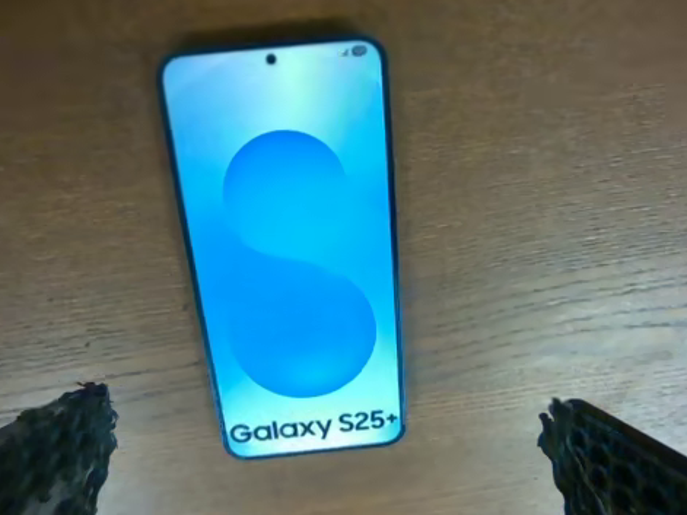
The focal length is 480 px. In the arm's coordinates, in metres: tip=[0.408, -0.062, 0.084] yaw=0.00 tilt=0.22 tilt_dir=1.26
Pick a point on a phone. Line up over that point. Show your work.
Phone: pixel (277, 108)
Where the gripper would land: (321, 287)
Offset right in the image ≈ -0.015 m
Offset up in the image ≈ 0.064 m
Image right, in the arm's axes = (cos(yaw), sin(yaw)) = (cos(0.00), sin(0.00)) = (1.000, 0.000)
Image up, in the arm's axes = (-sin(yaw), cos(yaw)) = (0.000, 1.000)
Move = offset right × image right + offset up × image up = -0.015 × (1.000, 0.000) + 0.064 × (0.000, 1.000) = (-0.015, 0.064) m
Goal = tip + move = (0.408, -0.062) + (-0.015, 0.064) = (0.393, 0.002) m
Length of the move = √((-0.015)² + 0.064²) = 0.066 m
Lined up already (within 0.02 m)? 0.066 ≥ 0.02, so no
